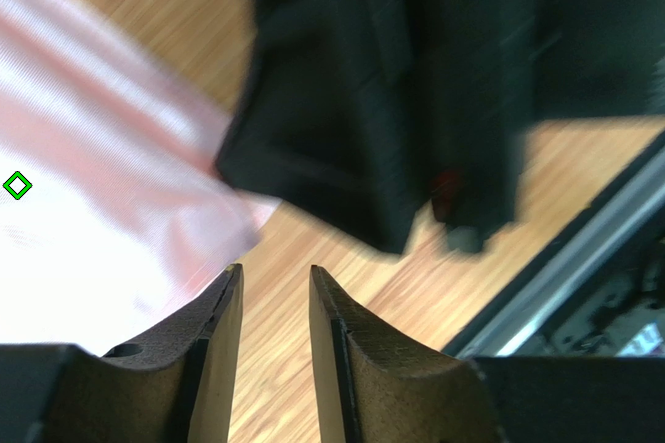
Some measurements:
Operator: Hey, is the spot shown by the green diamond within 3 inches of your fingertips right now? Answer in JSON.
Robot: {"result": false}
